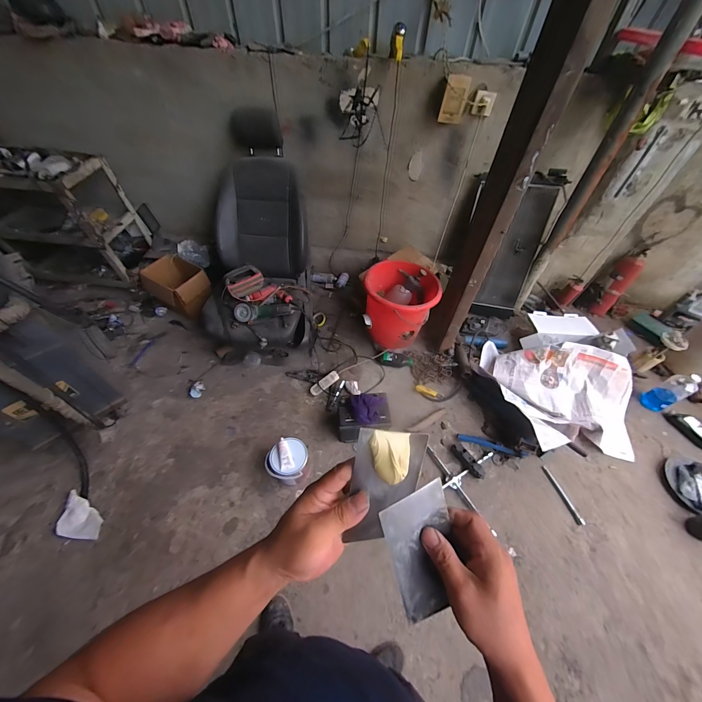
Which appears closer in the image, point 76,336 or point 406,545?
point 406,545

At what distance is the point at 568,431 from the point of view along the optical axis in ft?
4.60

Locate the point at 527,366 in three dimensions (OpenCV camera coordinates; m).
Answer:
(0.932, 0.080, 1.571)

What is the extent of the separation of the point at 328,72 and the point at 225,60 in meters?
0.50

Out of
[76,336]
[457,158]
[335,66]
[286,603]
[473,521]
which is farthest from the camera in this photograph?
[457,158]

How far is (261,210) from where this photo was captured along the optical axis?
5.445 ft

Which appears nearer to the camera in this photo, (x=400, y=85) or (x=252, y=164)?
(x=400, y=85)

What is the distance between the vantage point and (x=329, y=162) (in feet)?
5.75

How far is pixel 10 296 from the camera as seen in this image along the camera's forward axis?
90.9 centimetres

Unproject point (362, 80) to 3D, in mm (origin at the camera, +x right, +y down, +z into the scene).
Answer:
(56, -1297, 1428)

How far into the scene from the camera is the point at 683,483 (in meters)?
1.37

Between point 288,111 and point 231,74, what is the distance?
0.30 m

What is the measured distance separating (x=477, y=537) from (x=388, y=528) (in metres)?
0.09

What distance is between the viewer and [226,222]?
5.536 ft

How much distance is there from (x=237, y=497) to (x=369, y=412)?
0.69m

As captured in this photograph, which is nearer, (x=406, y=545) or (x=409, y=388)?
(x=406, y=545)

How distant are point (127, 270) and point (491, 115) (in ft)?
7.25

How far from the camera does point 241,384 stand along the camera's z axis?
5.327 ft

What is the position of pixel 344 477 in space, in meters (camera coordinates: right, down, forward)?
(-0.006, 0.120, 0.283)

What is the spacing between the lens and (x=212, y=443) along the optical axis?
4.622 ft

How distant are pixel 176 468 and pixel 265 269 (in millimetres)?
1120

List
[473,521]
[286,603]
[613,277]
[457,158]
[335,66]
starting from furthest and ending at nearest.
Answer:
[613,277] > [457,158] > [335,66] > [286,603] > [473,521]

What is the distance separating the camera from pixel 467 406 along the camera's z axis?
161.1 centimetres
